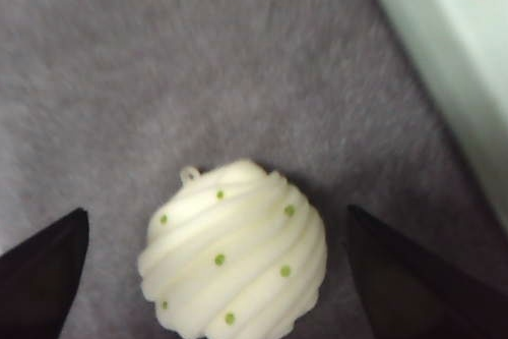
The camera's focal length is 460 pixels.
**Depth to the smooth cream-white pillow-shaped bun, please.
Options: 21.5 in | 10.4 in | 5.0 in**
5.0 in

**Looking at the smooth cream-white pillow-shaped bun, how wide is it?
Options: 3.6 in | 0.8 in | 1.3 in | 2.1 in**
2.1 in

